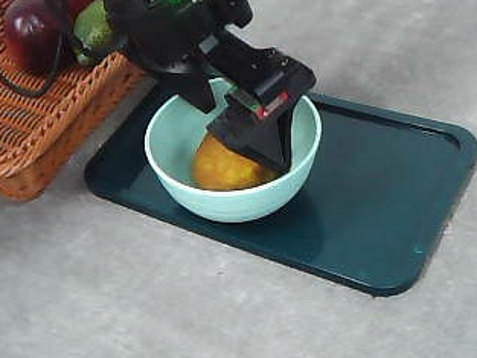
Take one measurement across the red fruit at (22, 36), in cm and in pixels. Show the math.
Physical size ≈ 4.8 cm
Edges: (3, 36), (58, 36)
Apparent size = 58 − 3 = 55 px
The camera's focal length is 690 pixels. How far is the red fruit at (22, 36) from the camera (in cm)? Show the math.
Distance = focal length × physical size ÷ apparent size = 690 × 4.8 ÷ 55 = 60.2 cm
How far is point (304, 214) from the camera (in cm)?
48.5
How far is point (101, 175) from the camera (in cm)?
53.6
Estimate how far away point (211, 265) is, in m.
0.473
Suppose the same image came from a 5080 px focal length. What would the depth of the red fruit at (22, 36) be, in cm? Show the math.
Distance = focal length × physical size ÷ apparent size = 5080 × 4.8 ÷ 55 = 443.3 cm
